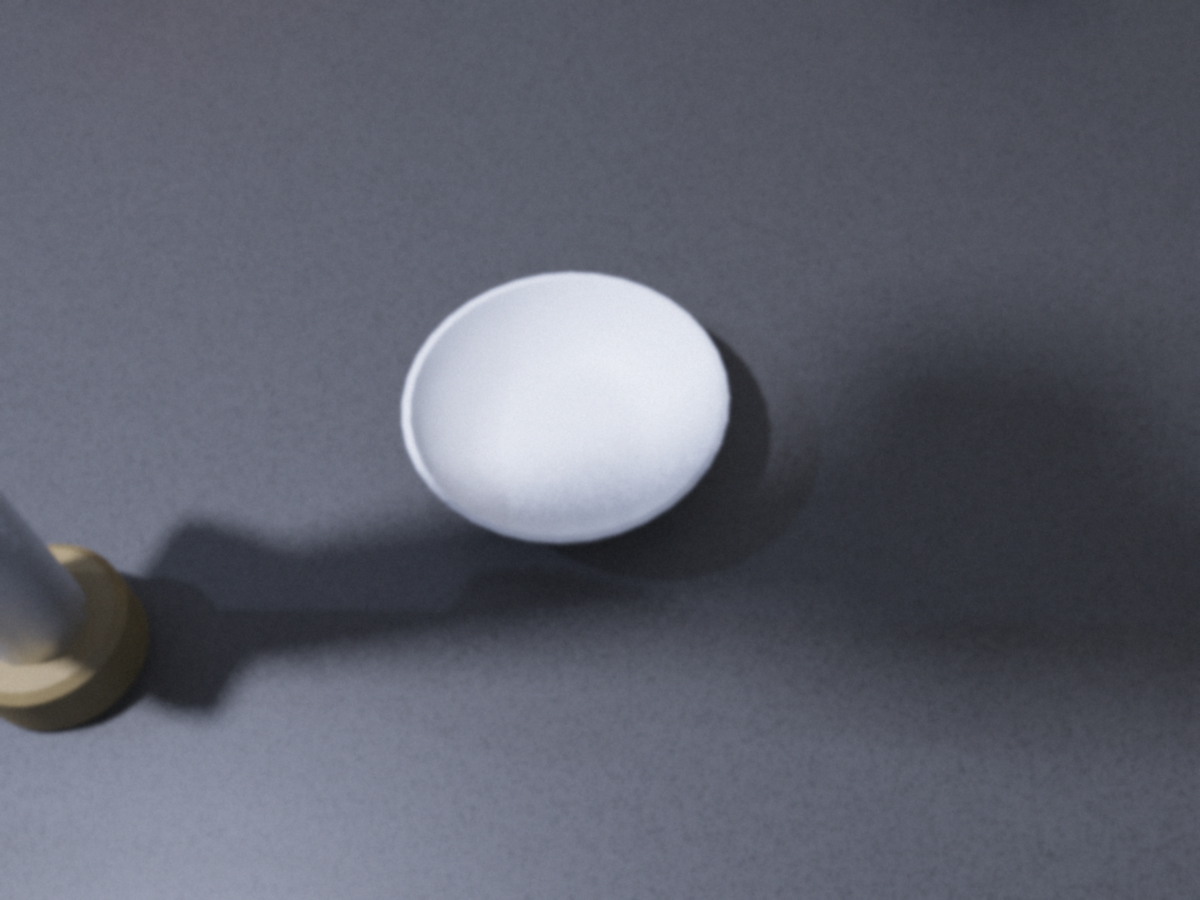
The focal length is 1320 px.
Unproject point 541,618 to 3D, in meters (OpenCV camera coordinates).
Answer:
(-0.025, 0.073, 0.570)

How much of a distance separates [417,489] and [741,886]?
8.97 inches

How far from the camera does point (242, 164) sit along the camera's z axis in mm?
727

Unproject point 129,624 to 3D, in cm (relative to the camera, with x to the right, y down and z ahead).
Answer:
(-19.5, 7.2, 54.7)

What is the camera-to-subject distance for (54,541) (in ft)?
1.97

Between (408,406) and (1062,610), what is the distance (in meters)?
0.30

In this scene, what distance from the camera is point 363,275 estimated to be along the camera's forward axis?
679 mm

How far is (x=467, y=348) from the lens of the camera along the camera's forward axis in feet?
2.04

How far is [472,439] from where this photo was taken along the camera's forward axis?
0.61m

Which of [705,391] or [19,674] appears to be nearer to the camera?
[19,674]

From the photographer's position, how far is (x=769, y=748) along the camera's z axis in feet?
1.75

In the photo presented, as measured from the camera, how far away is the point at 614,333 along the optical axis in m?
0.63

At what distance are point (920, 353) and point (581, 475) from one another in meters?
0.18

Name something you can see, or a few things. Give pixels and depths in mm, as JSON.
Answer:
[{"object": "bowl", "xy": [565, 408], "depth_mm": 624}]

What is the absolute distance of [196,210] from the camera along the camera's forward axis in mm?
709

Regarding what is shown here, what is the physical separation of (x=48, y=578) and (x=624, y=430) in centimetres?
25.5

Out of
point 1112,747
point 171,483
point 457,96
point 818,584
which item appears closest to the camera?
point 1112,747
